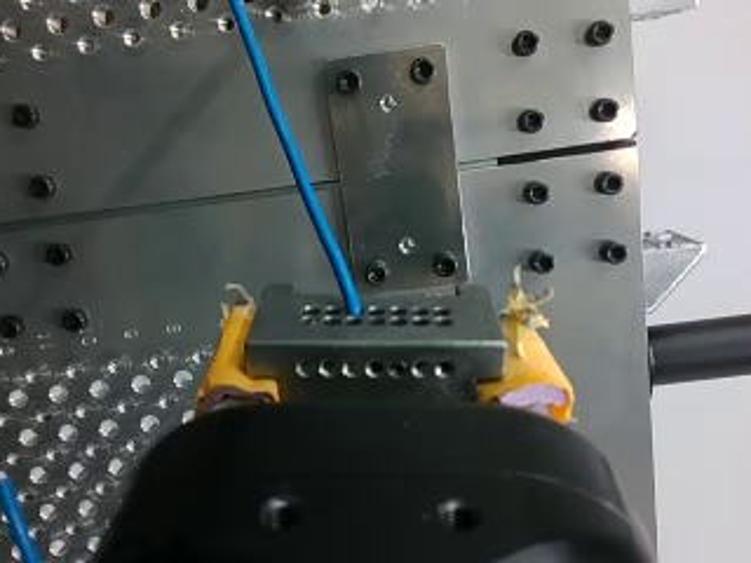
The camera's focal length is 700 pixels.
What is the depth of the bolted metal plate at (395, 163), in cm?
29.7
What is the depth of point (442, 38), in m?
0.29
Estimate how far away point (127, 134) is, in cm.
30.5
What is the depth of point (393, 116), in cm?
29.5
